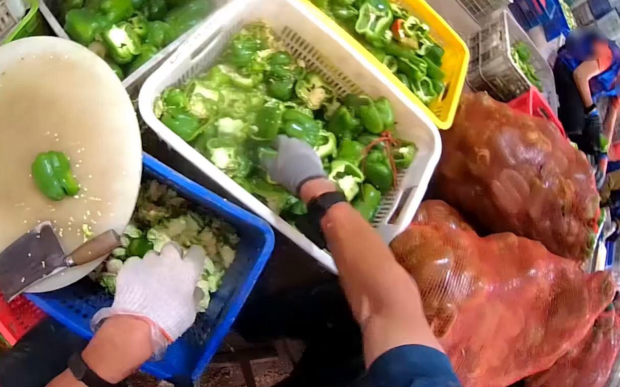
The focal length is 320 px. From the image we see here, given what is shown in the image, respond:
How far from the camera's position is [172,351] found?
0.575m

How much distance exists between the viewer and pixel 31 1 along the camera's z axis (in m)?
0.372

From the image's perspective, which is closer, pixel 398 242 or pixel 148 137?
pixel 398 242

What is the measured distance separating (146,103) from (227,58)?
271mm

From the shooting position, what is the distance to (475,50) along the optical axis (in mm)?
1210

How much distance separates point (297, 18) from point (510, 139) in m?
0.683

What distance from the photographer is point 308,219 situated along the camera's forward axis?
0.516 meters

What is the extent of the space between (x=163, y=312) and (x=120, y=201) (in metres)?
0.227

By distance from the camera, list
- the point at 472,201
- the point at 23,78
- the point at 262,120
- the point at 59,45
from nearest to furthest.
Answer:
1. the point at 23,78
2. the point at 59,45
3. the point at 262,120
4. the point at 472,201

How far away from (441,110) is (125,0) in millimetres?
834

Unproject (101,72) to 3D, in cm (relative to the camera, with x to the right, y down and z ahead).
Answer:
(-35.9, -19.9, 43.0)

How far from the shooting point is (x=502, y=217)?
2.440ft

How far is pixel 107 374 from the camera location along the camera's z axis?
0.238 meters

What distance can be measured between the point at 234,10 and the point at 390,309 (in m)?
0.624

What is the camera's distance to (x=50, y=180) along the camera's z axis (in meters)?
0.368

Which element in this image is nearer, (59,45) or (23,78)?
(23,78)

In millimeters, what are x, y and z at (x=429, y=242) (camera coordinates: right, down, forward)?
(229, 100, 573)

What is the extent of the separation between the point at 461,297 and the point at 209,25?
699 millimetres

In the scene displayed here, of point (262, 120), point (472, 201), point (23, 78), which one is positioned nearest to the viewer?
point (23, 78)

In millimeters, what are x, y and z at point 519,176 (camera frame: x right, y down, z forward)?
(585, -13, 736)

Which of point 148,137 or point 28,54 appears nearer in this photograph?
point 28,54

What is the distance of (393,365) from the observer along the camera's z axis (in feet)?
0.892

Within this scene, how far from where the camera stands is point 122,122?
0.447 m
